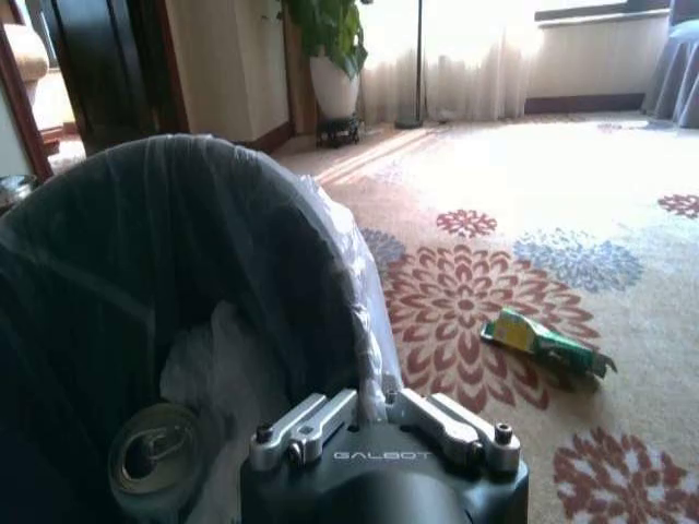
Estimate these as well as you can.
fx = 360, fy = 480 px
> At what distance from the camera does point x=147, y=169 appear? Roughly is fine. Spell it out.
Eight inches.
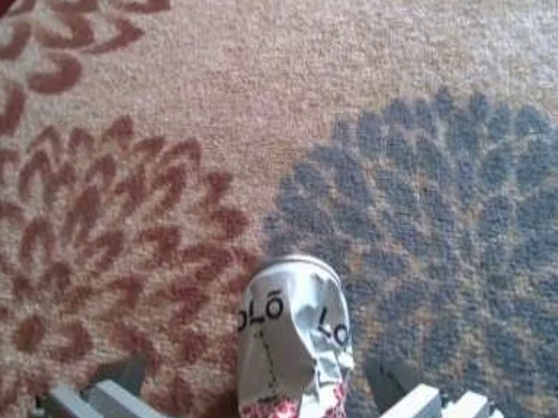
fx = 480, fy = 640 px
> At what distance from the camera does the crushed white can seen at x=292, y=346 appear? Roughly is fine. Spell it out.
Eight inches.
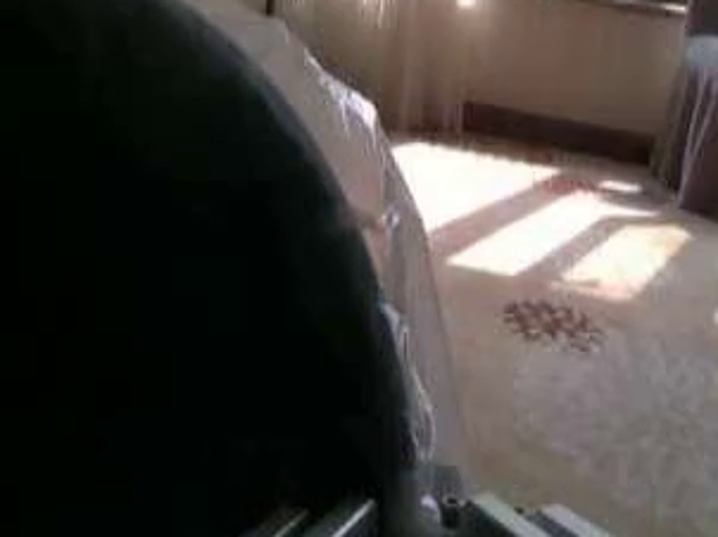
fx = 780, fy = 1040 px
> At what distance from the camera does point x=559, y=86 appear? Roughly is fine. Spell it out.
One hundred twenty-three inches.
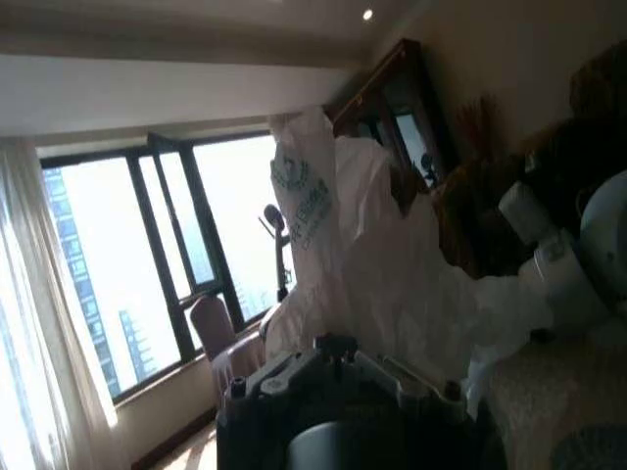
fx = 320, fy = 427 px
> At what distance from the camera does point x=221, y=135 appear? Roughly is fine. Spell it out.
One hundred sixty-four inches.
